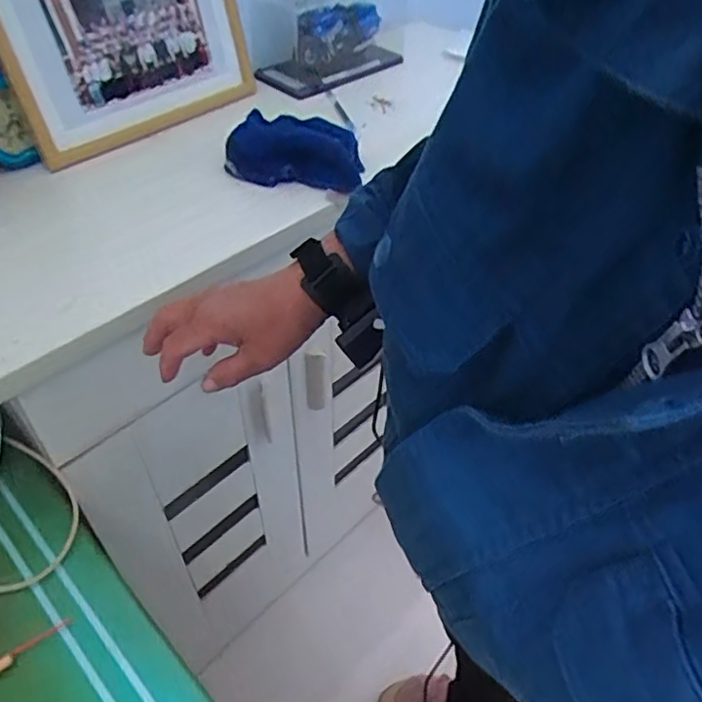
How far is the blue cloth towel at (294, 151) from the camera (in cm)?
71.8
